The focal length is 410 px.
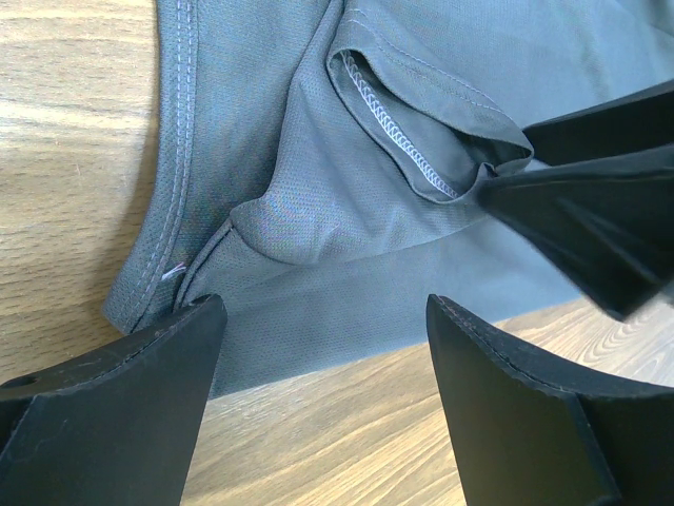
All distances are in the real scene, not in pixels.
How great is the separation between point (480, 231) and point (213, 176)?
0.159 metres

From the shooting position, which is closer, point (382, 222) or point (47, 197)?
point (47, 197)

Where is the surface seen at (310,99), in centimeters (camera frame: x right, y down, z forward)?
(-1.2, -6.4, 16.4)

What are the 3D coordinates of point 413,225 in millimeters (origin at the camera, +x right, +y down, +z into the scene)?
(35, -16, 196)

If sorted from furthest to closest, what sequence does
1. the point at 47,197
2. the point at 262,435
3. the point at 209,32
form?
1. the point at 262,435
2. the point at 209,32
3. the point at 47,197

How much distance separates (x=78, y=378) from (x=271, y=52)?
5.15 inches

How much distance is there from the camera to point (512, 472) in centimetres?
7.8

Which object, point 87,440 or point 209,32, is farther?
point 209,32

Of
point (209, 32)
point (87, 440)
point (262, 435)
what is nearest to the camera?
point (87, 440)

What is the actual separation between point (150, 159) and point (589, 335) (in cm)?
37.8

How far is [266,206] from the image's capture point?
5.76 inches

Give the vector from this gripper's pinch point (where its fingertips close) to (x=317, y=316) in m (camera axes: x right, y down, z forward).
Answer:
(-0.004, 0.009, 0.030)

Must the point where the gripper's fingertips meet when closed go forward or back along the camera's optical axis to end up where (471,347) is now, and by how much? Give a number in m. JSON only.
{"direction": "back", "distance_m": 0.050}

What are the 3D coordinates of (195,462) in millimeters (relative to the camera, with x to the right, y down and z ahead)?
(-55, 77, 156)

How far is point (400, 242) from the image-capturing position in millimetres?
196

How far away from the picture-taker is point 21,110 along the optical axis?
114mm

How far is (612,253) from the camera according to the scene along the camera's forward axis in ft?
0.515

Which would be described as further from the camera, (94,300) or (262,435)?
(262,435)

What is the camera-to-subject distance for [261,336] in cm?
16.5

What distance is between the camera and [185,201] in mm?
141

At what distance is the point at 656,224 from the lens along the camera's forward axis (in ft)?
0.467

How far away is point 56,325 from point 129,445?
0.203 feet

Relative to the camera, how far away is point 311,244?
0.157 meters

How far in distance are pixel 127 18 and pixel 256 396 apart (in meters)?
0.141

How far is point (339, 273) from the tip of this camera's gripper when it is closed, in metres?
0.036

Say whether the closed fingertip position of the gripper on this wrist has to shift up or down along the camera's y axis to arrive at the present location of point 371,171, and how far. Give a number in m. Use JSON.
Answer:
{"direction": "up", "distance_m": 0.055}

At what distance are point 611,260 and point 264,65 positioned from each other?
0.153 metres
